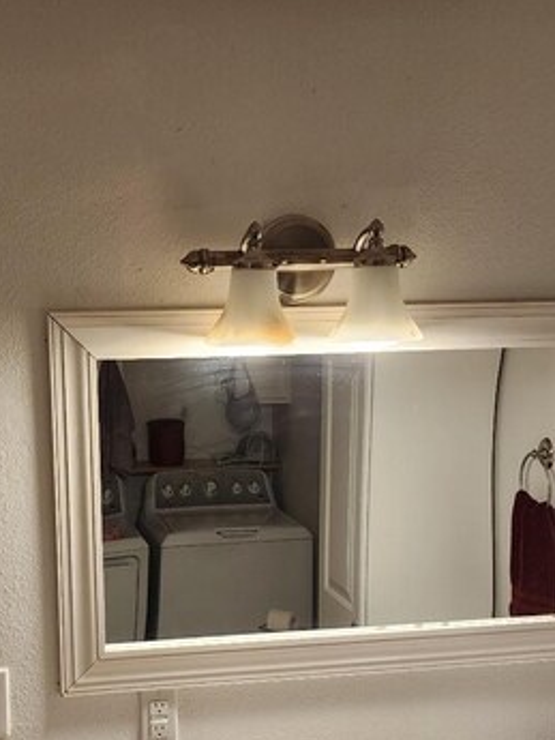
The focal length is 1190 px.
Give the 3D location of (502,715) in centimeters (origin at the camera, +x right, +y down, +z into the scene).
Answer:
(43, 67, 231)

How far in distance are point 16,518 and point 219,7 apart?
93 cm

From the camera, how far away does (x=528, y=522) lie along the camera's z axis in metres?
2.30

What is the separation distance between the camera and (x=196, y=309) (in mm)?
2062

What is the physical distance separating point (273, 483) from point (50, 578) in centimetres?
43

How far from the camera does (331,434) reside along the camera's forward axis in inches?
85.5

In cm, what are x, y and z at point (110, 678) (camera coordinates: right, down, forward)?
(-30, 55, 205)

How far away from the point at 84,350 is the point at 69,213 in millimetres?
232

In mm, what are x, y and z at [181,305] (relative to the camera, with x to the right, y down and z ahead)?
(-170, -109, 2064)

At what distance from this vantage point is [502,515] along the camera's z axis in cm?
229

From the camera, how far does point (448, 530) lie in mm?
2277

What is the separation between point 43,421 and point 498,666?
991 mm

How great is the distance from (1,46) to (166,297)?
0.49 metres

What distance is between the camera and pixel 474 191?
221 centimetres

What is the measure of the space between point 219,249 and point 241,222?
0.20 feet

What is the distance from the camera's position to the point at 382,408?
7.24ft

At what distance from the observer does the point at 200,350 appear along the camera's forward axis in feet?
6.71

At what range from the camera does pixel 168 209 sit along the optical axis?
2.05 m
